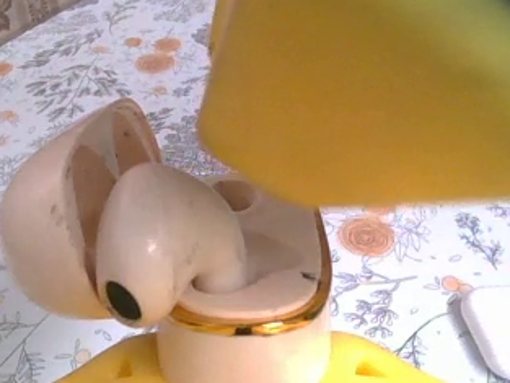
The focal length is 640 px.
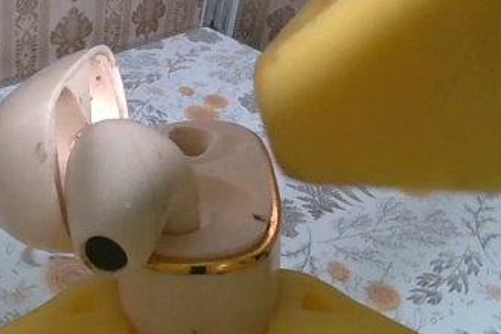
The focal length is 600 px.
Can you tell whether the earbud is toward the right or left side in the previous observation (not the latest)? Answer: left
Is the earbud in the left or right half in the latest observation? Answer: left
